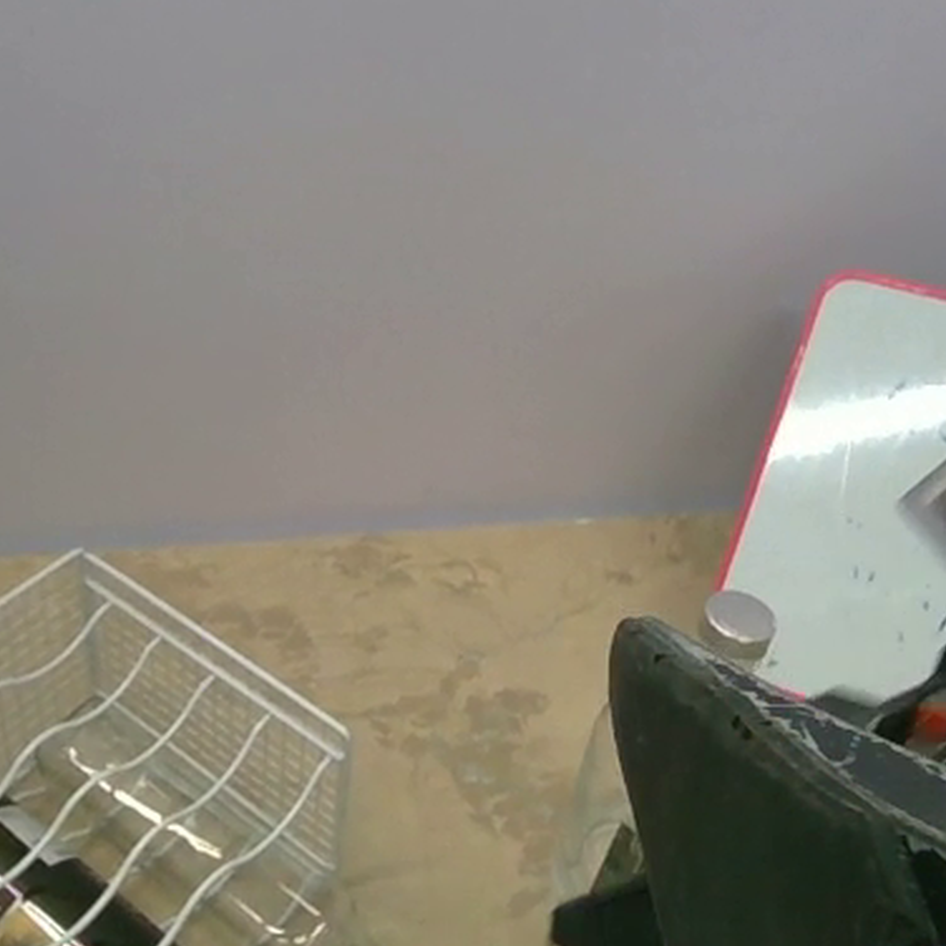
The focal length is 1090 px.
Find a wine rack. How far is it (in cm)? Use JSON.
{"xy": [200, 733], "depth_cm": 64.3}
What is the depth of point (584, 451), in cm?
88.1
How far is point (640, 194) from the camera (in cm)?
74.9
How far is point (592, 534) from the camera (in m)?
0.90
